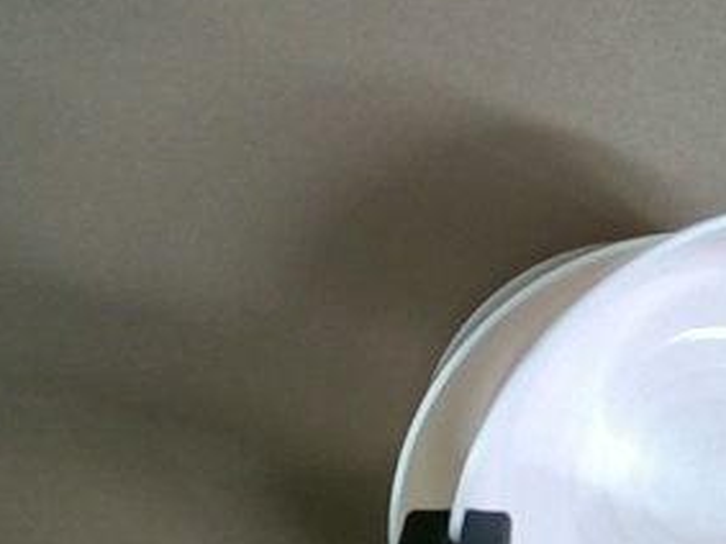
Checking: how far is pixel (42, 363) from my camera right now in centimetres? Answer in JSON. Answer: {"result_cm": 22.3}
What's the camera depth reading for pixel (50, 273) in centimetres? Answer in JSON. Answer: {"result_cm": 22.0}
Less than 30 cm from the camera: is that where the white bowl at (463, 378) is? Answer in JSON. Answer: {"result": true}
